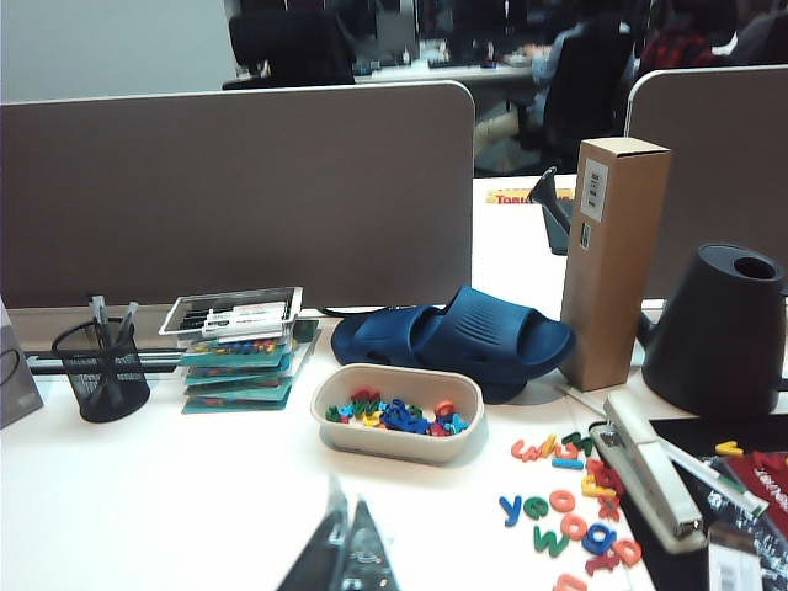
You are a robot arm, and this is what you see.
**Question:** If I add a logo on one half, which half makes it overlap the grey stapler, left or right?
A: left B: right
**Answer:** B

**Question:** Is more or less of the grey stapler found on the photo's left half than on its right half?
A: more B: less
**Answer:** B

